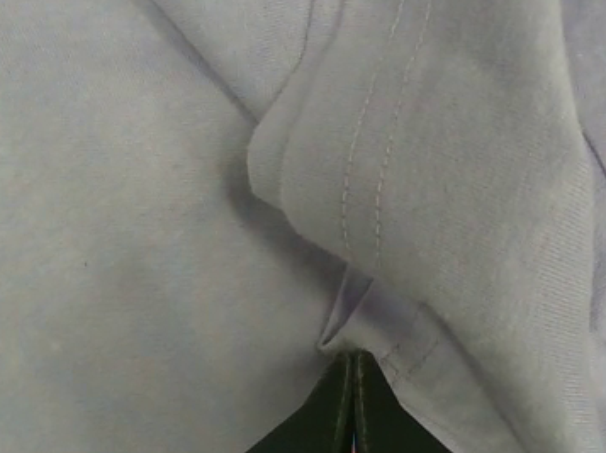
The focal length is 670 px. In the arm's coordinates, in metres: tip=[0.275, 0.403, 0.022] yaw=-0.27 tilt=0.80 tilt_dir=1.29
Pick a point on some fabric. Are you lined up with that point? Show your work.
Fabric: at (533, 134)
Where the gripper would land if lowered vertically: (352, 364)
Error right in the image: about 0.030 m
Error up in the image: about 0.047 m
Image right, in the arm's axes = (cos(yaw), sin(yaw)) = (cos(-0.27), sin(-0.27)) = (0.964, -0.267)
Image up, in the arm's axes = (-sin(yaw), cos(yaw)) = (0.267, 0.964)
Move = error right * image right + error up * image up = 0.030 * (0.964, -0.267) + 0.047 * (0.267, 0.964) = (0.041, 0.037) m
Target = tip + move = (0.275, 0.403) + (0.041, 0.037) = (0.316, 0.440) m
Length of the move = sqrt(0.041^2 + 0.037^2) = 0.055 m
Lined up (within 0.02 m)? 0.055 >= 0.02, so no
